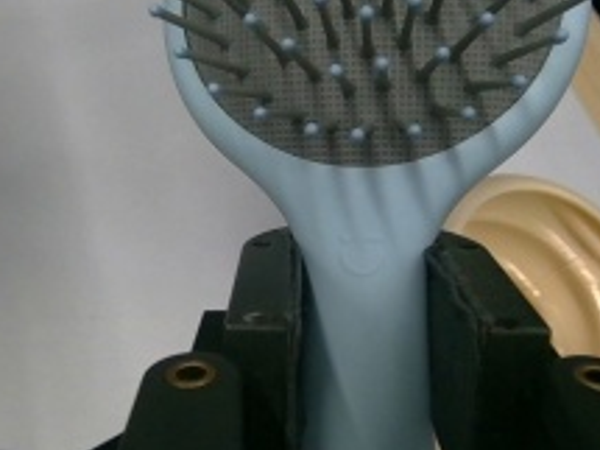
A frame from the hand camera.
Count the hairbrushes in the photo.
One hairbrush.
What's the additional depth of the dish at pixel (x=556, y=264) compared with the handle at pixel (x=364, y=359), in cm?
approx. 16.8 centimetres
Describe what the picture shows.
A black two-jawed gripper holds a light blue hairbrush by its handle above a pale surface, with part of a cream-coloured, bowl-like object visible at the right.
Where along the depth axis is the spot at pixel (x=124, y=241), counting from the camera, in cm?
approx. 28.5 centimetres
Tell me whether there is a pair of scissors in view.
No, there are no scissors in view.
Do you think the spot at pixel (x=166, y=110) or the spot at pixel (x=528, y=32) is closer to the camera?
the spot at pixel (x=528, y=32)
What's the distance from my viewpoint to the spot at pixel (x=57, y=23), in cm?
approx. 33.1 centimetres
